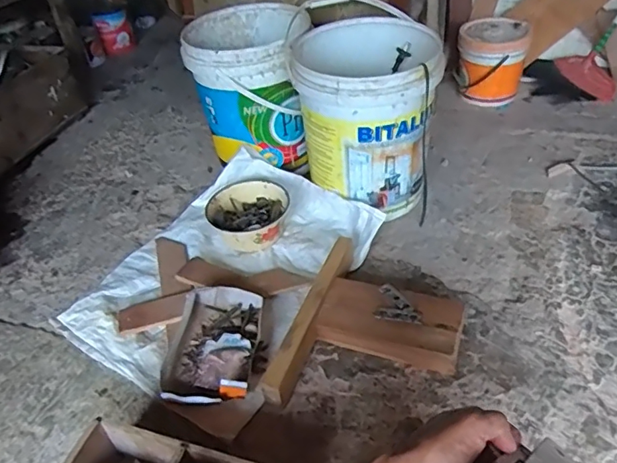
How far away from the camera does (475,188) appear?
1.260m

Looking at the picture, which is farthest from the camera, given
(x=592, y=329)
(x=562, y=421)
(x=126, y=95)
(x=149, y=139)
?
(x=126, y=95)

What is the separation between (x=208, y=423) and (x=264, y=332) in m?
0.208

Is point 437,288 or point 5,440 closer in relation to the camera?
point 5,440

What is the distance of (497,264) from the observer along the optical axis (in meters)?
1.067

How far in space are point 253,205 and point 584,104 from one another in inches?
38.93

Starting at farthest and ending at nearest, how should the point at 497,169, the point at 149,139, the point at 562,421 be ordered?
the point at 149,139, the point at 497,169, the point at 562,421

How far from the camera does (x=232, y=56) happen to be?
1.099m

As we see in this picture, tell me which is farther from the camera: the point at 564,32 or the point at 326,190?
the point at 564,32

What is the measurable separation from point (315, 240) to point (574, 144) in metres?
0.747

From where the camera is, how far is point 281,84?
45.91 inches

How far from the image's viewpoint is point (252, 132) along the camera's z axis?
1.209 meters

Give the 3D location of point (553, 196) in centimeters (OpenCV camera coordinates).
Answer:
(56.7, -8.2, 120.4)

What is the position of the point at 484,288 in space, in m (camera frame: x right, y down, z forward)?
(0.347, 0.112, 1.026)

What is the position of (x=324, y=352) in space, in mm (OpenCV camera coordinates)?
(29, 219, 935)

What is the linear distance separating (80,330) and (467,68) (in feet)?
3.968

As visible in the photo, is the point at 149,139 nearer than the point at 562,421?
No

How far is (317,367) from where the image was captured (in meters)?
0.915

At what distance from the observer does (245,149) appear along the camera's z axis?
1.236 meters

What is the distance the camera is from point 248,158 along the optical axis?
123.4 cm

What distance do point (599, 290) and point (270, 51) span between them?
0.813 metres

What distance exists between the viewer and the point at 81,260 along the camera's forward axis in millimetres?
1167

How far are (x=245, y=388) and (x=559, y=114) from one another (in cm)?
116.0
